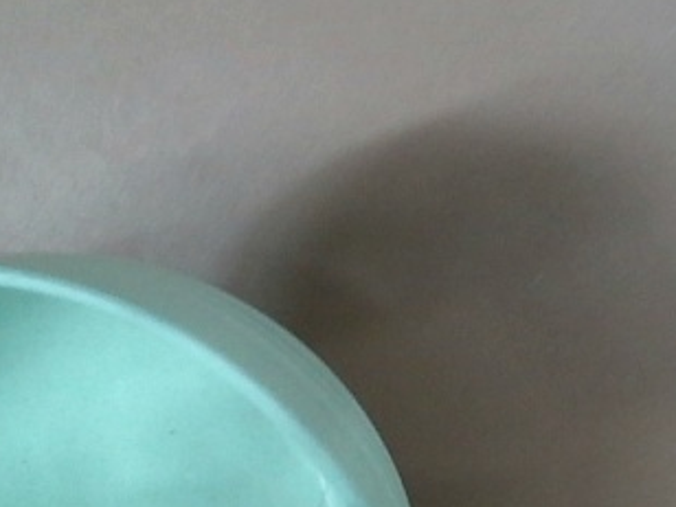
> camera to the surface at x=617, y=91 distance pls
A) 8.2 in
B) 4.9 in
A)
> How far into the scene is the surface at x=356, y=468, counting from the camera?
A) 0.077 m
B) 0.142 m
B)
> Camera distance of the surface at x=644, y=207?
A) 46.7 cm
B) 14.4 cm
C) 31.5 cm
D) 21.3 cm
D)
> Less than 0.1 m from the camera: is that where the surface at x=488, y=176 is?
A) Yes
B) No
B)
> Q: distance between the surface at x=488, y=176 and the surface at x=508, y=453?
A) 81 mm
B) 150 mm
A)
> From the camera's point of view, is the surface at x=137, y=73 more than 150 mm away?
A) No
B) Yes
B)
